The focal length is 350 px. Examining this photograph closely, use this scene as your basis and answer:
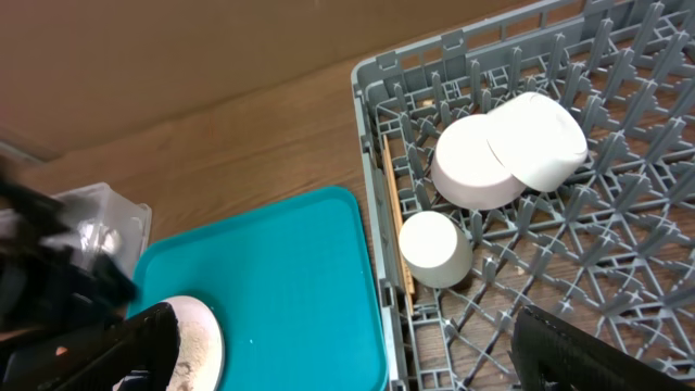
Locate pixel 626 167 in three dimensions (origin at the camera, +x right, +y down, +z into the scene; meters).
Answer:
(0.335, -0.031, 0.415)

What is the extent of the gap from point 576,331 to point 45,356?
2.663 ft

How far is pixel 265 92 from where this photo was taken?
0.727 meters

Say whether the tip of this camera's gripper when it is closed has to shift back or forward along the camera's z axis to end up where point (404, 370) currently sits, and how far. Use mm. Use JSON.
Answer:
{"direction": "forward", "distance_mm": 244}

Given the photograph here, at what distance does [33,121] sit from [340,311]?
2.707 feet

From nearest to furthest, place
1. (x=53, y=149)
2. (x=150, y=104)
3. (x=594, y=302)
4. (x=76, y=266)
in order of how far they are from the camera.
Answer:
(x=76, y=266)
(x=594, y=302)
(x=150, y=104)
(x=53, y=149)

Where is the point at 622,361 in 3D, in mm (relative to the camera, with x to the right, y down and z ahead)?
(51, 31, 64)

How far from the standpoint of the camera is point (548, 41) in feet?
1.631

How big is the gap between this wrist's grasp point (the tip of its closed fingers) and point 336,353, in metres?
0.388

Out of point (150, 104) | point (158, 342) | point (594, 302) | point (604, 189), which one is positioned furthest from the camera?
point (150, 104)

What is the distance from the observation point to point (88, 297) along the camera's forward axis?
330mm

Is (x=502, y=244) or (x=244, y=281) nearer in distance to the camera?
(x=502, y=244)

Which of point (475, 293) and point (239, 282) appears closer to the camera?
point (475, 293)

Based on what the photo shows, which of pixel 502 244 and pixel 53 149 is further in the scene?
pixel 53 149

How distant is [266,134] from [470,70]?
0.376 meters

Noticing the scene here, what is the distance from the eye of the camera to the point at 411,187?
51.2 centimetres

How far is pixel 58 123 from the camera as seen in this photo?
79.3 centimetres

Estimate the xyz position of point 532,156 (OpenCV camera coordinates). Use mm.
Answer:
(196, -38, 365)

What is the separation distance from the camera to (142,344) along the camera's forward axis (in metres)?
0.079

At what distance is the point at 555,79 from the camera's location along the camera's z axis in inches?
19.31

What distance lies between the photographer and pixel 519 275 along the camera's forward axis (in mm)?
412

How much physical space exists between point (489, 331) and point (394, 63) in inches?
15.00

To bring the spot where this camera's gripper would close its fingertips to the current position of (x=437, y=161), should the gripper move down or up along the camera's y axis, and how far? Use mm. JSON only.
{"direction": "up", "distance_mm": 74}

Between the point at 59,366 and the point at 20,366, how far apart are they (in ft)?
2.625

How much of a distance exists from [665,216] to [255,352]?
0.515 metres

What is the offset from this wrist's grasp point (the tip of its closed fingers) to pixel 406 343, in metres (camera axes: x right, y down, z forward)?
(0.071, 0.136, 0.305)

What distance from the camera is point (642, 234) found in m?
0.381
